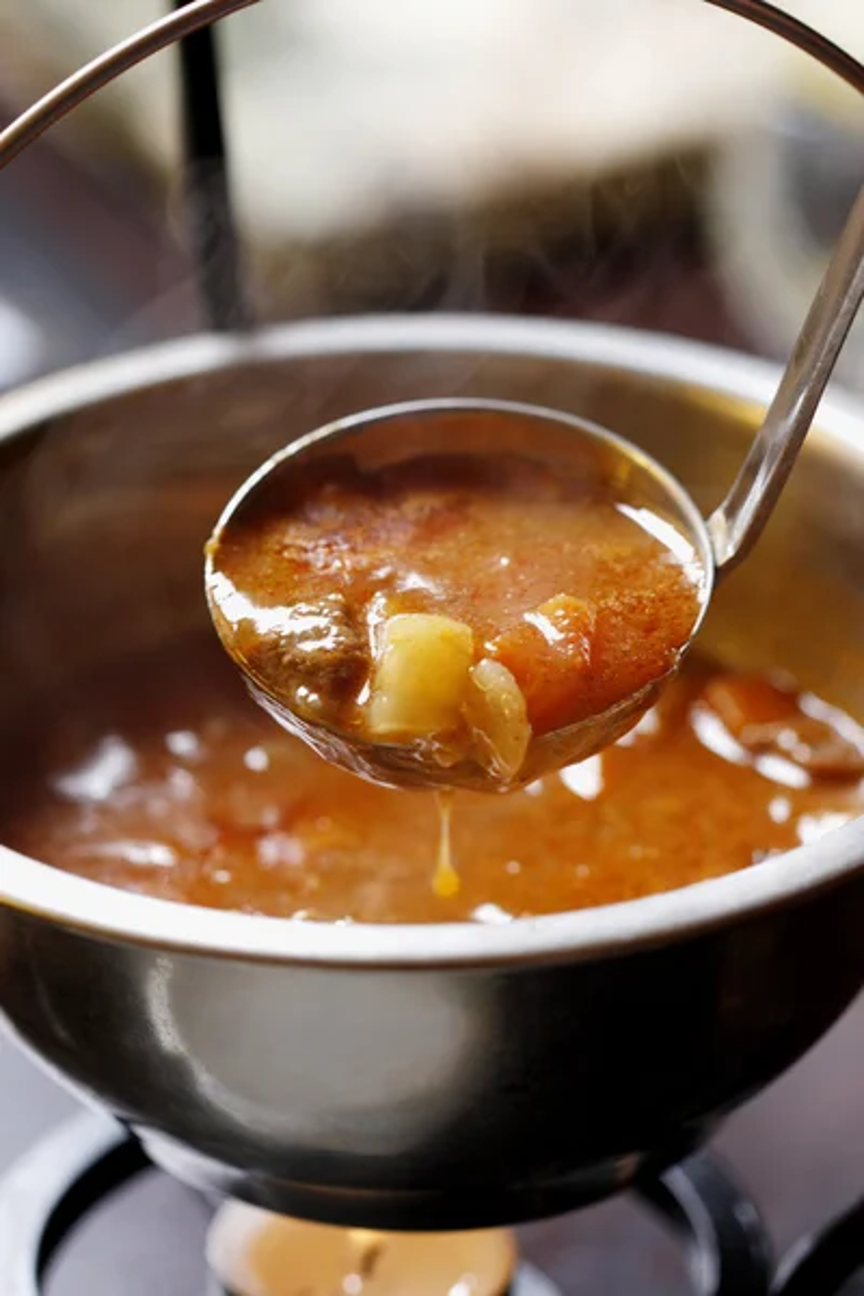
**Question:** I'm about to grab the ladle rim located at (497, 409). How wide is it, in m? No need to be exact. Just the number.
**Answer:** 0.08

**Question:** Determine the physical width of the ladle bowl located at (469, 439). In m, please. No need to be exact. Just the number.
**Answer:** 0.08

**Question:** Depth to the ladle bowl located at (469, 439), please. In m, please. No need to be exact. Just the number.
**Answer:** 0.47

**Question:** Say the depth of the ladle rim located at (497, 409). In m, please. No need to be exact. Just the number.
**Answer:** 0.47

